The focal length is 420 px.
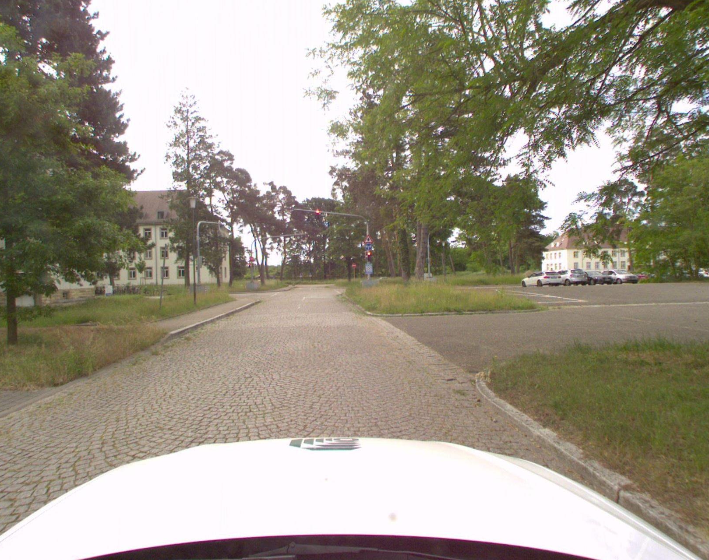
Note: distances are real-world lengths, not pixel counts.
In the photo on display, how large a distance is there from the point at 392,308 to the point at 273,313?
504 cm

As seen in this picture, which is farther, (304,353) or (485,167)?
(304,353)

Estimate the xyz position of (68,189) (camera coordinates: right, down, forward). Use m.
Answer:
(-6.61, -2.07, 9.23)

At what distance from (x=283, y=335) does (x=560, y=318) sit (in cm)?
850

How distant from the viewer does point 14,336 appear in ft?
28.9

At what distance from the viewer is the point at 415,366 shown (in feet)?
24.2

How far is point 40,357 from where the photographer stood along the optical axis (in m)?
7.03

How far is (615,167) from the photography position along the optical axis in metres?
6.67

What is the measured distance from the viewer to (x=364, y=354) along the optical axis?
8370 mm

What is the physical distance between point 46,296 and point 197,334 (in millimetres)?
4058

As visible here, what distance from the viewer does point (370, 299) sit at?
68.6ft

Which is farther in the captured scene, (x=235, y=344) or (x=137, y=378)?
(x=235, y=344)

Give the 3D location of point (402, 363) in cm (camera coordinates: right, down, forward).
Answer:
(80, 145, 760)

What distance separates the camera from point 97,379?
22.4 ft

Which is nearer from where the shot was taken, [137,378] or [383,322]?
[137,378]

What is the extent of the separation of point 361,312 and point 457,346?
960 cm

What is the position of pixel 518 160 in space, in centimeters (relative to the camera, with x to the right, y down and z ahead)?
(206, -152, 562)

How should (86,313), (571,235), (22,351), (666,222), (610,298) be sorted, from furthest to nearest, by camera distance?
(666,222) → (610,298) → (86,313) → (22,351) → (571,235)

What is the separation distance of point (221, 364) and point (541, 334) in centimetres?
735

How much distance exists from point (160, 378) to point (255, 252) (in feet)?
176

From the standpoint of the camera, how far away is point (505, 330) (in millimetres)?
11173

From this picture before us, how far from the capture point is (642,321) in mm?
12708

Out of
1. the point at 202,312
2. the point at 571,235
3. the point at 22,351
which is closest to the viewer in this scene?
the point at 571,235
